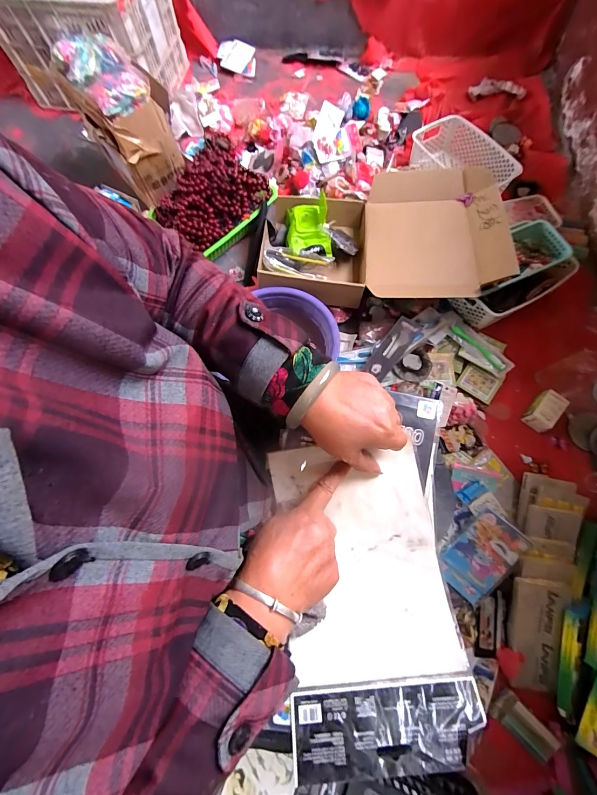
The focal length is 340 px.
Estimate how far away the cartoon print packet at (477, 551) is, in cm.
67.5
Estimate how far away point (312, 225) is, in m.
0.915
